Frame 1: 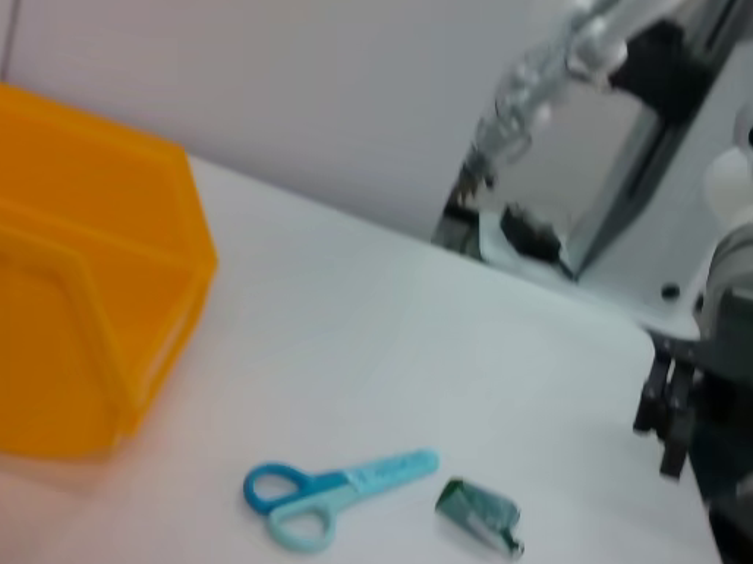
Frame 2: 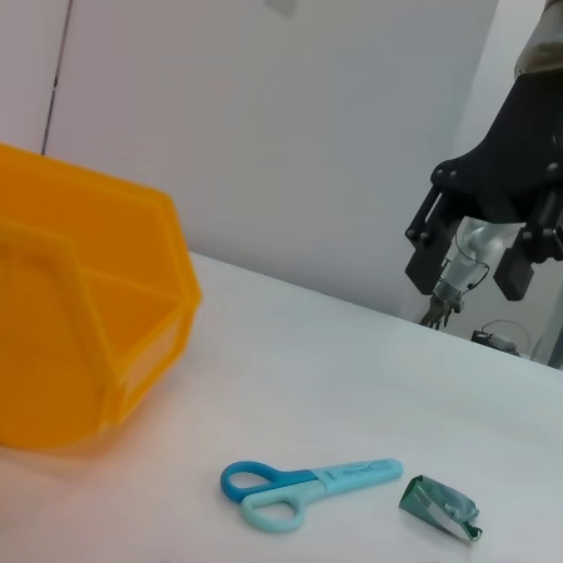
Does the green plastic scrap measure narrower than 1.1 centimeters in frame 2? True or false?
false
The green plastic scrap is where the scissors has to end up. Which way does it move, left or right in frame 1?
right
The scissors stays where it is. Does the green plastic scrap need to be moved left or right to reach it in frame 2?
left
